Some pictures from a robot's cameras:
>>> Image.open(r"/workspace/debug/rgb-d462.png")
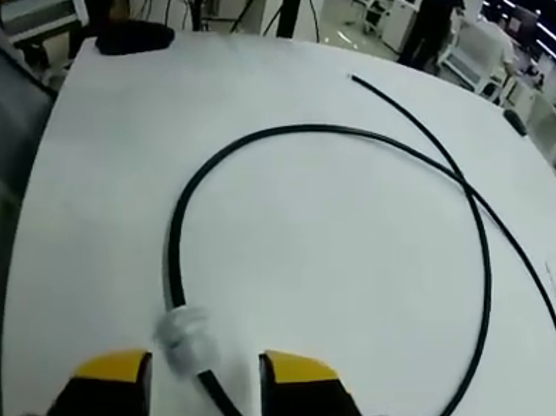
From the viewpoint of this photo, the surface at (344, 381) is 0.143 meters away.
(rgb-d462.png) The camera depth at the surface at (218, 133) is 0.237 meters.
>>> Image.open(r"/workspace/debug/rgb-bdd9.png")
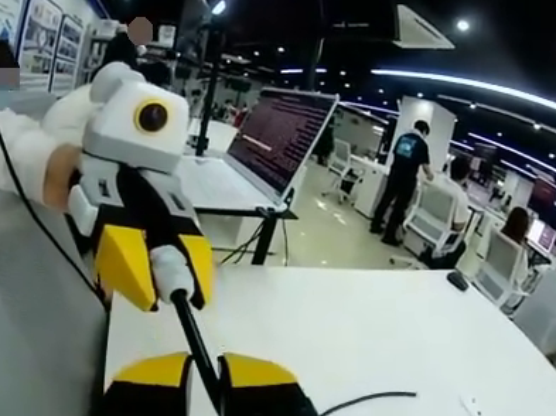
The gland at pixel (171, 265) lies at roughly 0.137 meters from the camera.
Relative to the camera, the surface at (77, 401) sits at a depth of 0.220 meters.
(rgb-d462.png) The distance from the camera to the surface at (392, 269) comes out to 0.200 meters.
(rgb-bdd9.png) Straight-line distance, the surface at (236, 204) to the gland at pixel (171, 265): 0.424 meters.
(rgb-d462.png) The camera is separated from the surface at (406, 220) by 0.237 meters.
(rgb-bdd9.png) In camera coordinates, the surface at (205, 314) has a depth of 0.454 meters.
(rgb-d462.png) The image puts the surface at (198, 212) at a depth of 0.184 meters.
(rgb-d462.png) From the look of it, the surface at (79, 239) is 0.148 meters from the camera.
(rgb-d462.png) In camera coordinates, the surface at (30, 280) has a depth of 0.121 meters.
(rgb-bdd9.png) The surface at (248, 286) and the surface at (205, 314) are 0.131 meters apart.
